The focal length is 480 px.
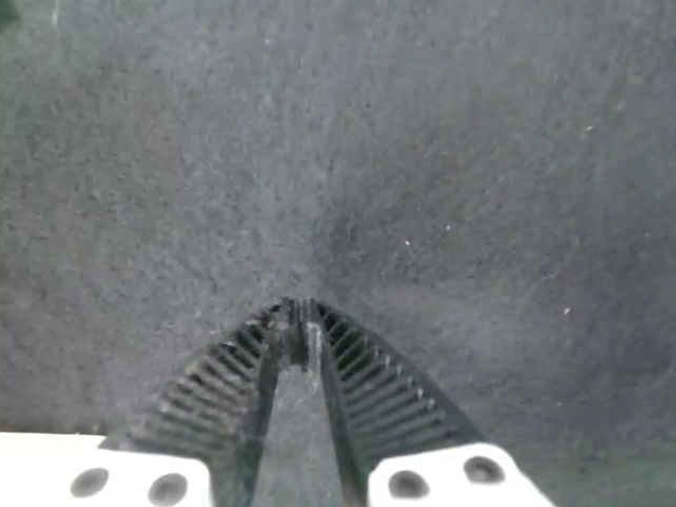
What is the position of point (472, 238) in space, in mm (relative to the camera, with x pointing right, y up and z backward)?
(35, 4, -127)

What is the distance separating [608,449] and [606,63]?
0.115m

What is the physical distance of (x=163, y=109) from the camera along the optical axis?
0.117 meters

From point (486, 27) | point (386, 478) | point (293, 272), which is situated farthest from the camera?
point (293, 272)

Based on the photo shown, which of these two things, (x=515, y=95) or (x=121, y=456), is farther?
(x=515, y=95)

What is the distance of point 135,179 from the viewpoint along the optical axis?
12.3 centimetres

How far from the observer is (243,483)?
0.289 ft

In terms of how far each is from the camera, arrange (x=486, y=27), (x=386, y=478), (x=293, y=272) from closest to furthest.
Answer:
1. (x=386, y=478)
2. (x=486, y=27)
3. (x=293, y=272)

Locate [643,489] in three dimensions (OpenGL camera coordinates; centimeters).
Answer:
(10.0, -7.7, -15.9)

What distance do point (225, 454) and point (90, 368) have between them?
86mm

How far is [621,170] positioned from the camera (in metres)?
0.120

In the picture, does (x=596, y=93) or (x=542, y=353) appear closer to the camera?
(x=596, y=93)

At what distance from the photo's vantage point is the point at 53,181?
124mm

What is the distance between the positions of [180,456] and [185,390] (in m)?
0.016

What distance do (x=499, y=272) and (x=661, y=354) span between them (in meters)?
0.055

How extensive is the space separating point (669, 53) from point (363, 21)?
7.0cm

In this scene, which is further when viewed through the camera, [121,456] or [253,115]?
[253,115]

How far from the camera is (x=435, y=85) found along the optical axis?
4.46 inches

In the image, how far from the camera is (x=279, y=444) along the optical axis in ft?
0.505

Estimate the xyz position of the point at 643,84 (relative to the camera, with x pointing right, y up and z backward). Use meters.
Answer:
(0.071, 0.039, -0.112)

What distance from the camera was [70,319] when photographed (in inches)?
5.48

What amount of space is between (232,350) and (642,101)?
0.363ft

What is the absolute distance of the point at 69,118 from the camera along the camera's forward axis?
118 mm
